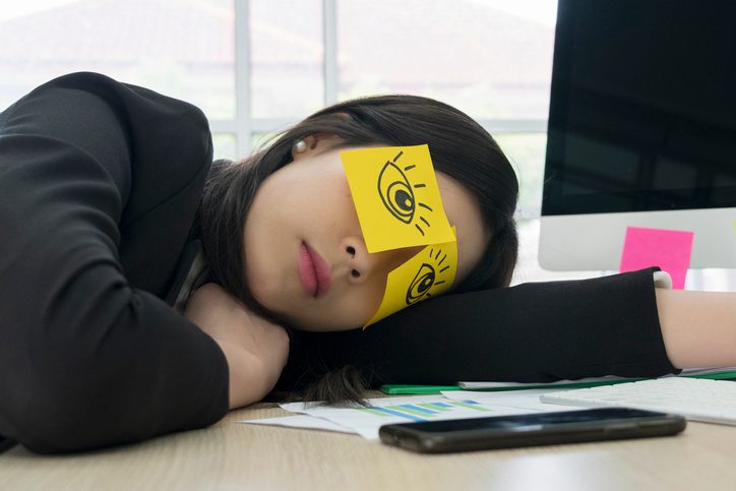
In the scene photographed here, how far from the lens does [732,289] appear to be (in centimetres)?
158

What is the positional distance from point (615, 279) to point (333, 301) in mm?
275

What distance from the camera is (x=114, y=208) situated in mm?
690

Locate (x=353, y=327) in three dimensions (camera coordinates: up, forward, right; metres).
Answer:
(-0.08, 0.92, -0.01)

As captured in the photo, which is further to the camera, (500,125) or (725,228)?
(500,125)

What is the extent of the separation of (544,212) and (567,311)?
38cm

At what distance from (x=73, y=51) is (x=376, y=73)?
130 cm

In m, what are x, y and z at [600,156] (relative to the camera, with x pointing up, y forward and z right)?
(0.12, 1.23, 0.32)

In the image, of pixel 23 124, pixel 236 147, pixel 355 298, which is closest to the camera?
pixel 23 124

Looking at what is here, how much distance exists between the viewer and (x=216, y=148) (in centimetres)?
376

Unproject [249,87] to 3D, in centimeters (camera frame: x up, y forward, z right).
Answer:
(66, 378, -50)

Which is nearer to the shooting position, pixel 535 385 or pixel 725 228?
pixel 535 385

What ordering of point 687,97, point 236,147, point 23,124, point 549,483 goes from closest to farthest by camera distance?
1. point 549,483
2. point 23,124
3. point 687,97
4. point 236,147

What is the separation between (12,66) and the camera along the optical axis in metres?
3.83

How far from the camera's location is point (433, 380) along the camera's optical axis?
898 mm

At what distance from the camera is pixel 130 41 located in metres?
3.82

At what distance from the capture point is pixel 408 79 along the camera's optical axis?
4.05 metres

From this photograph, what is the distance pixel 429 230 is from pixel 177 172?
243mm

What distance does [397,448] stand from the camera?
1.78ft

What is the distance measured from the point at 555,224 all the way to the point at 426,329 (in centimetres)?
40

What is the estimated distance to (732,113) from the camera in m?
1.21

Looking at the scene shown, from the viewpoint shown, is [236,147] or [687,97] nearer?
[687,97]

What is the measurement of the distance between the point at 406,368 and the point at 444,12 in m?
3.36
